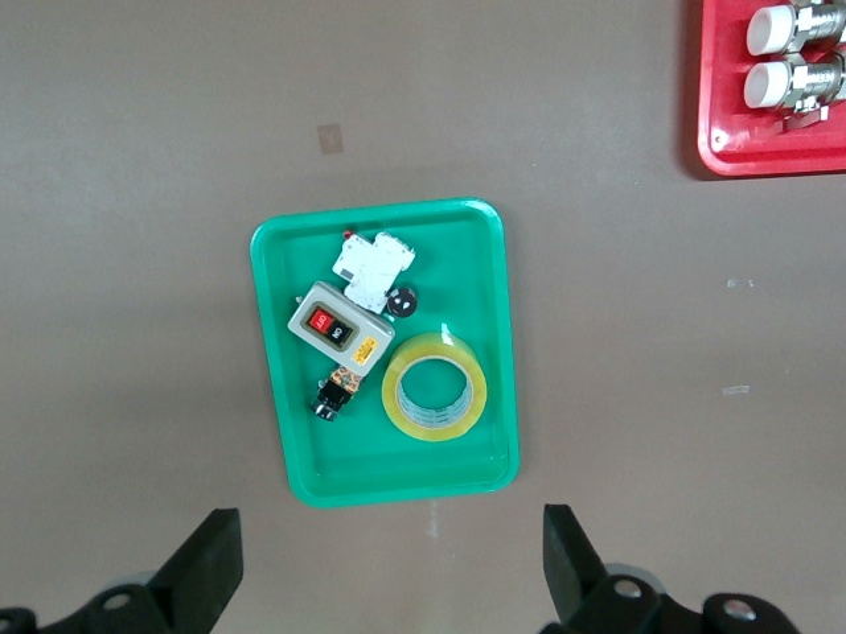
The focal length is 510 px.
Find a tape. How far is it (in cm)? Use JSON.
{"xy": [424, 423], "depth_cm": 55.5}
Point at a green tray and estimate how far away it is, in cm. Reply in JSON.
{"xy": [348, 461], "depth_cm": 60.6}
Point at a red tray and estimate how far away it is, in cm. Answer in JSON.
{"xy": [742, 144], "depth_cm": 53.8}
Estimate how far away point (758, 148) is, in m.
0.538
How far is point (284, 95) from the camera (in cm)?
52.0
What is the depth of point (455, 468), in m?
0.604
